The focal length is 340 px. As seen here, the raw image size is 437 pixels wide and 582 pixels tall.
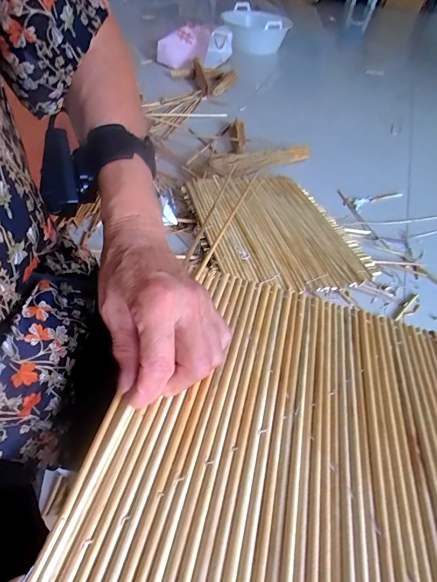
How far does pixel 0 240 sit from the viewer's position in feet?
0.645

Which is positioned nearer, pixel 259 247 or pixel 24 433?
pixel 24 433

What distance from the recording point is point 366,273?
0.845 metres

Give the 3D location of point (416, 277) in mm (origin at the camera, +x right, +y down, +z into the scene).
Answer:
(533, -37, 906)

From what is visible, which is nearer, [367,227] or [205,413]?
[205,413]

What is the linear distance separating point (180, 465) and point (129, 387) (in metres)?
0.060

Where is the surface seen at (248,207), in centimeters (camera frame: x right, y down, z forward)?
(8.8, -24.1, 97.0)

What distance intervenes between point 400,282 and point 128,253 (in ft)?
2.798

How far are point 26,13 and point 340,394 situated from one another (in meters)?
0.349

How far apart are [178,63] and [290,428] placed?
173.7cm

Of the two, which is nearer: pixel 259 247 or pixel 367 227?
pixel 259 247

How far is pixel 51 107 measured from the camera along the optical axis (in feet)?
0.973

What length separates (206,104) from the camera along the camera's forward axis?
1.384 meters

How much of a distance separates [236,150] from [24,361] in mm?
1075

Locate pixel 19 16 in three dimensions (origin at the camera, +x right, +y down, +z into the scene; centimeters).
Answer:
(-13.1, -18.0, 22.1)

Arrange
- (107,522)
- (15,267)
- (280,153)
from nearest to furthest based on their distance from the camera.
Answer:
1. (107,522)
2. (15,267)
3. (280,153)

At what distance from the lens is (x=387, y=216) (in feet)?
3.349

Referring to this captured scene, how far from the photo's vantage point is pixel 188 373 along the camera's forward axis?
0.225 meters

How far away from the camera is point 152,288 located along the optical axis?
0.720 feet

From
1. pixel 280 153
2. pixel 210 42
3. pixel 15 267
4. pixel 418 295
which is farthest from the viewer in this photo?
pixel 210 42

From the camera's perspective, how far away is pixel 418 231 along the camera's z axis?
3.578 feet

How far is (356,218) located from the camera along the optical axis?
3.409 feet

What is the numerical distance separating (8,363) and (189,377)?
0.421 feet
